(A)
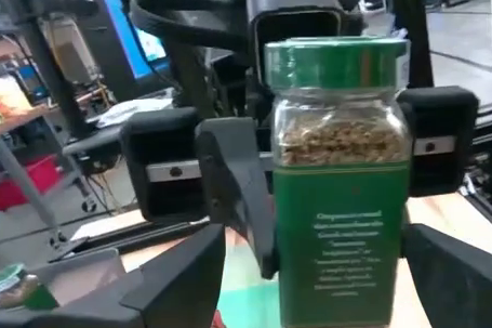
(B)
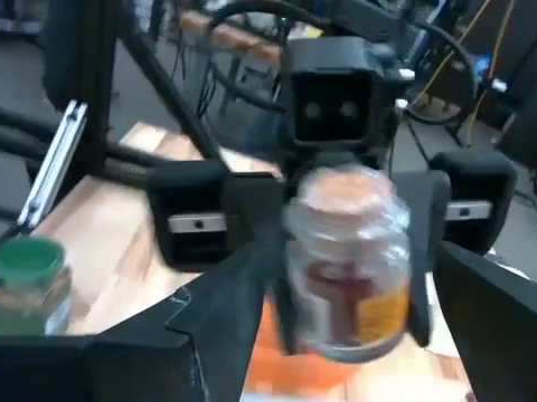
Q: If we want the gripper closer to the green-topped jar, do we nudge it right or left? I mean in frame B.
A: left
